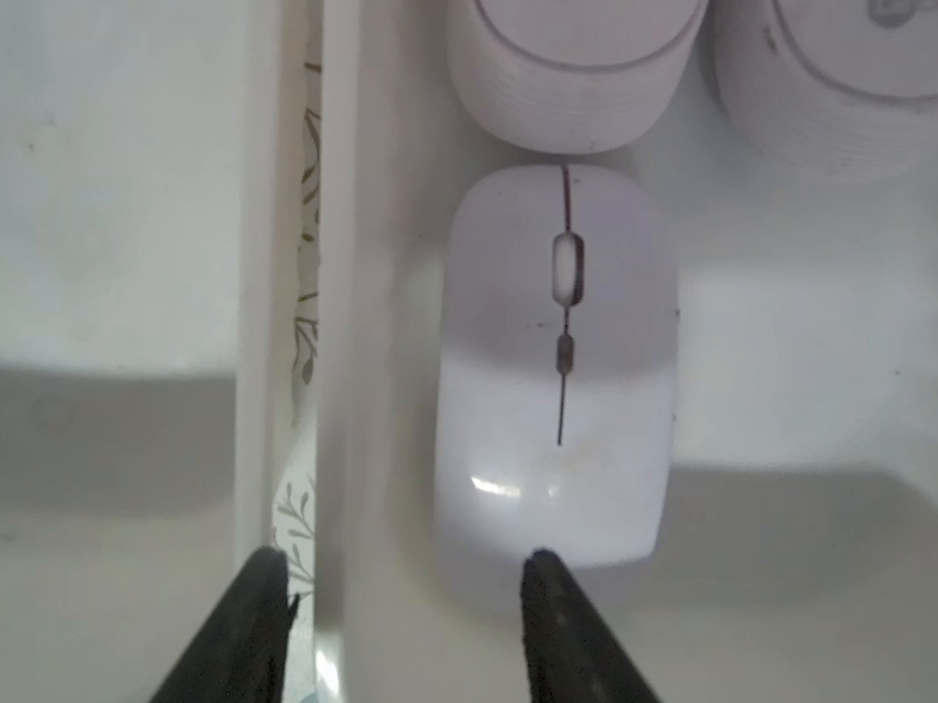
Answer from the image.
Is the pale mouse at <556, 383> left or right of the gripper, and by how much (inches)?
right: 1.3 inches
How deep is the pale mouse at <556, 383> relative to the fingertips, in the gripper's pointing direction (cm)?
3.8 centimetres
